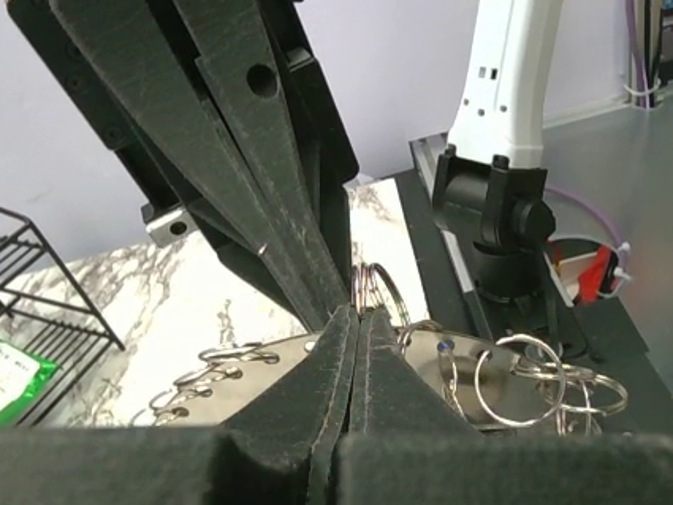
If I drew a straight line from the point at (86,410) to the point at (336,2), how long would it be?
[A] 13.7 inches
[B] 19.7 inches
[B]
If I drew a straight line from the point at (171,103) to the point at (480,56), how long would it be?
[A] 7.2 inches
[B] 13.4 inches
[B]
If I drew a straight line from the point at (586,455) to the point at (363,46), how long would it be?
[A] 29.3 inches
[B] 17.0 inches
[A]
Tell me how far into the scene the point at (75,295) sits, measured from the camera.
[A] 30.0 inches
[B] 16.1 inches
[A]
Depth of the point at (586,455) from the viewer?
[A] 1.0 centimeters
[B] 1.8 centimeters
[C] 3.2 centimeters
[C]
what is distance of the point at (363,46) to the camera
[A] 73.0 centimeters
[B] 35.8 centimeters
[A]
